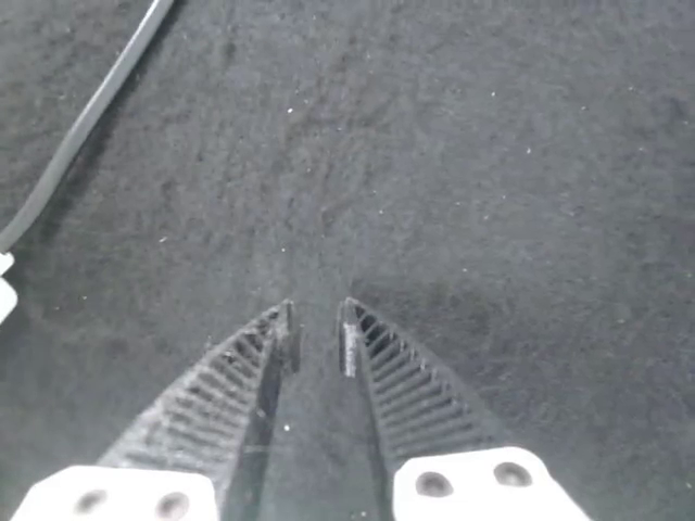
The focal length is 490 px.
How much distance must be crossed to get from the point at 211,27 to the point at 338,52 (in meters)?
0.039

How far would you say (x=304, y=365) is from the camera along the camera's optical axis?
145 mm

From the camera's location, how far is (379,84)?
0.477ft

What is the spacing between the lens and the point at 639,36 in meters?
0.143

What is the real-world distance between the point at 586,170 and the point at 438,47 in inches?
2.20

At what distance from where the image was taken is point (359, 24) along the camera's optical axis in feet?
0.479

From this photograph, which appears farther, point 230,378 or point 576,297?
point 576,297

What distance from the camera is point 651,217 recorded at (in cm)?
14.1

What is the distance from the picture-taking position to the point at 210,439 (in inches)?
3.33

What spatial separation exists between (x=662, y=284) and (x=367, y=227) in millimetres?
85

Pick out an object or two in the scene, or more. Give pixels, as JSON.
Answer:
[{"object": "cable", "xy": [87, 118]}]

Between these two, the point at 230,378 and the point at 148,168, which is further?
the point at 148,168

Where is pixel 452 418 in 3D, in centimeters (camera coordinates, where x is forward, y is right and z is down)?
(9.0, 2.0, 3.0)

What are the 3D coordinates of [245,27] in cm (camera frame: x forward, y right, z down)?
(14.7, -2.8, -6.7)

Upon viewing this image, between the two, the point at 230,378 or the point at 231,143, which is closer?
the point at 230,378

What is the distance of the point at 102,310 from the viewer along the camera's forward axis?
0.148 meters

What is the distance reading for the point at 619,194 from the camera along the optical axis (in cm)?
14.2

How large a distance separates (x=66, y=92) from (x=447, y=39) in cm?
11.5
